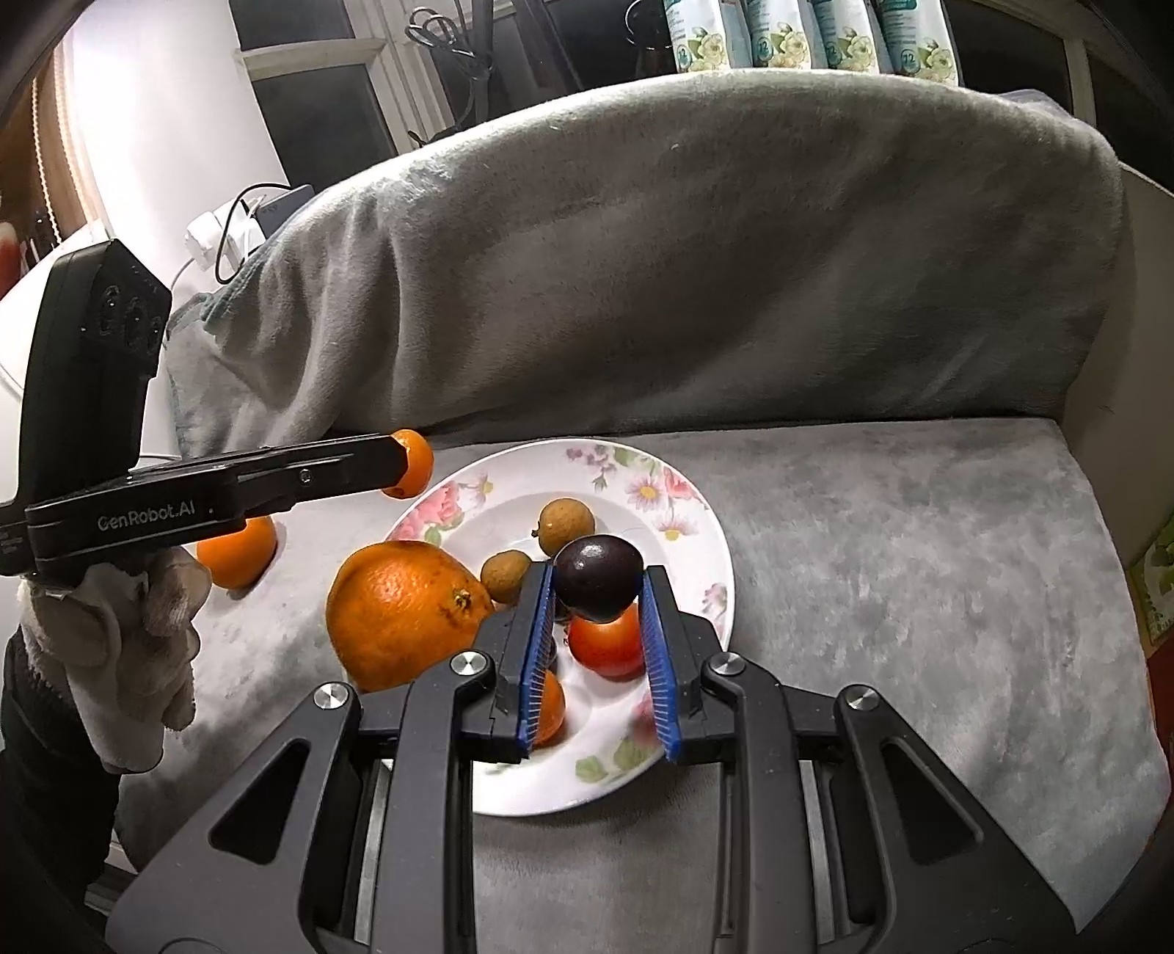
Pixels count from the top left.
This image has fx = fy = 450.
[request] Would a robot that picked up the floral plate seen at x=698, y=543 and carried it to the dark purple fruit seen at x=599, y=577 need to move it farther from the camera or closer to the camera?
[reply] Closer
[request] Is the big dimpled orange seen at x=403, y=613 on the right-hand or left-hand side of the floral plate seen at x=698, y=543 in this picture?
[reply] Left
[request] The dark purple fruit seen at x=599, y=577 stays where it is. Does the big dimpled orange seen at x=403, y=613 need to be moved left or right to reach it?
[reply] Right
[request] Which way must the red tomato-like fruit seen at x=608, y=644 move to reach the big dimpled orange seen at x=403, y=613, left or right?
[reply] Left
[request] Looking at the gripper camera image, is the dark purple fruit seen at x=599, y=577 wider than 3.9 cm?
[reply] No
